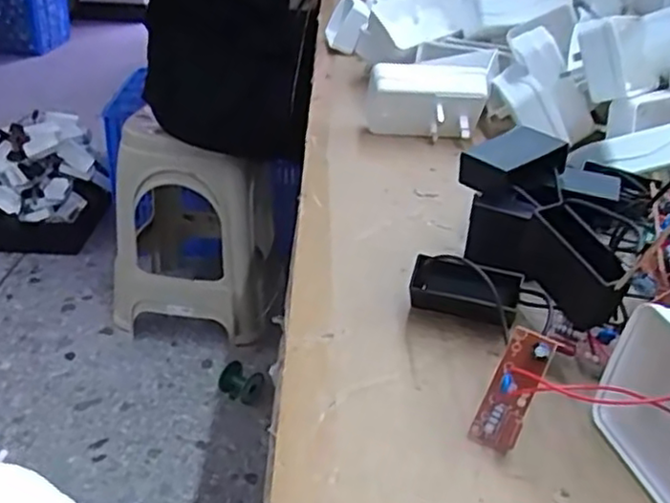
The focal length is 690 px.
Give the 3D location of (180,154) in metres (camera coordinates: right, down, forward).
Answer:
(-0.315, -0.197, 1.400)

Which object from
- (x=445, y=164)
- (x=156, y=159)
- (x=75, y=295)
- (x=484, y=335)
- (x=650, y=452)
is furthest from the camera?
(x=75, y=295)

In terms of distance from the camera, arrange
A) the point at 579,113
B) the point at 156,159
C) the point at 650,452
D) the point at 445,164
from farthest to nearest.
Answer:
the point at 156,159
the point at 579,113
the point at 445,164
the point at 650,452

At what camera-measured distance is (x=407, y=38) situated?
0.690 metres

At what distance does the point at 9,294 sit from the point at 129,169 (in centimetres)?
58.9

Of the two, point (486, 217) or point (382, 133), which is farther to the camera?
point (382, 133)

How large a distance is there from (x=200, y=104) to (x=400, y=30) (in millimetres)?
966

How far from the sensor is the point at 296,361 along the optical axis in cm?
29.6

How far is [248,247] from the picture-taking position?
1489 millimetres

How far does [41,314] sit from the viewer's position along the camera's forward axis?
5.638 feet

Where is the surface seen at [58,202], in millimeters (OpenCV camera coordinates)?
(-782, -139, 1941)

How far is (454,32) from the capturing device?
650 mm

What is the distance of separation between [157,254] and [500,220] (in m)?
1.590

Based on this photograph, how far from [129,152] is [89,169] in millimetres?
623

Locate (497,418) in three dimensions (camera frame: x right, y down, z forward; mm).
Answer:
(60, 61, 251)

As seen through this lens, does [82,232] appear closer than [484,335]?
No

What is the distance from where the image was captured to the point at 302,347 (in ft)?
0.992

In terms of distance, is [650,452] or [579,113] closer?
[650,452]

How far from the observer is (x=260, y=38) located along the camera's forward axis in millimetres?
1351

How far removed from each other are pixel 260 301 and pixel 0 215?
3.139 ft

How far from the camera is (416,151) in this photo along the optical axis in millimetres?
538

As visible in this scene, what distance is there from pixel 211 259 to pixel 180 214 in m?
0.176

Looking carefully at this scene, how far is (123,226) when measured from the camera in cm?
152.2
